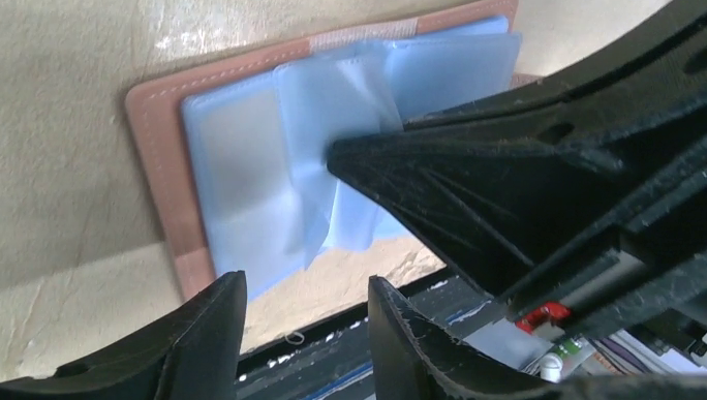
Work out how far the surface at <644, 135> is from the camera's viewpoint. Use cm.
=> 11.2 cm
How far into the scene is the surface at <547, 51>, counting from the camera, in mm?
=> 240 mm
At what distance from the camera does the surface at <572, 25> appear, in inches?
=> 9.5 in
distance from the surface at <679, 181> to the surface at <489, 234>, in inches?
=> 2.1 in
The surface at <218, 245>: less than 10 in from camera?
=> Yes
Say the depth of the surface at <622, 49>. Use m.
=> 0.131 m
